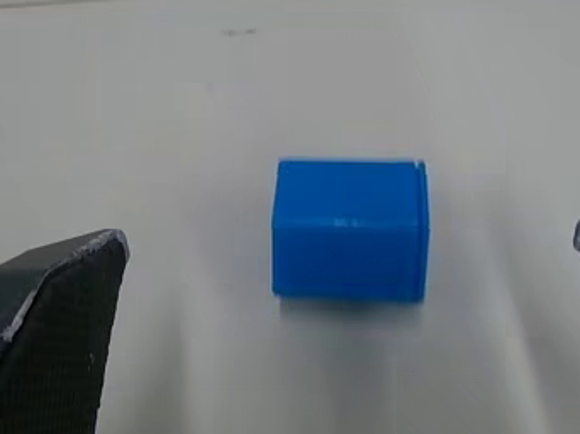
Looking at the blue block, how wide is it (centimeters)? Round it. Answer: 3
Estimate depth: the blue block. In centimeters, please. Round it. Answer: 13
